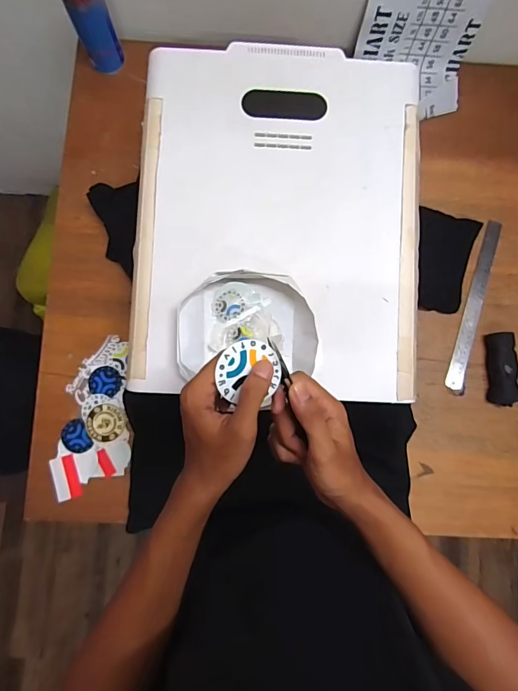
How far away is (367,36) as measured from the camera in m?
0.74

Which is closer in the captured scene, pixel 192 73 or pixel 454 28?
pixel 192 73

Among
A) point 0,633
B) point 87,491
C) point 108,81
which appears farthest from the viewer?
point 0,633

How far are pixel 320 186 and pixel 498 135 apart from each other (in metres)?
0.45

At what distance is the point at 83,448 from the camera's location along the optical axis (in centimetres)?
68.7

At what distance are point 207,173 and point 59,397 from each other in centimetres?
46.1

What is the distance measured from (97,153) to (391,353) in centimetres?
64.1

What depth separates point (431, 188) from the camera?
76.5cm

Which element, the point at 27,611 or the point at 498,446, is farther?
the point at 27,611

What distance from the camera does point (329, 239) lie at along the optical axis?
0.57m

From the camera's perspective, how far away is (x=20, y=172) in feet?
5.32

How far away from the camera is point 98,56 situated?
73.1 centimetres

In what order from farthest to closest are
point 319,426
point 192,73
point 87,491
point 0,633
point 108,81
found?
point 0,633, point 108,81, point 87,491, point 192,73, point 319,426

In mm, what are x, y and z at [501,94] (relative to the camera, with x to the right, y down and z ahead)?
(472, -488, 777)

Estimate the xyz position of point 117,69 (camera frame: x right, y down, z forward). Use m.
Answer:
(-0.274, -0.534, 0.771)

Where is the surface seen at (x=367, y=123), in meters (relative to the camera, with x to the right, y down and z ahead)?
(0.157, -0.323, 0.581)

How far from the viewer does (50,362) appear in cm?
70.7

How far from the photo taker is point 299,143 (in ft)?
1.90

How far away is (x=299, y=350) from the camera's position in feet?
1.77

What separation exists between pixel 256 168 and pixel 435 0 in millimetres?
460

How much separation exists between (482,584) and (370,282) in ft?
4.76

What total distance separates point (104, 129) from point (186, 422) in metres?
0.67

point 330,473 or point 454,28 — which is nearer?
point 330,473
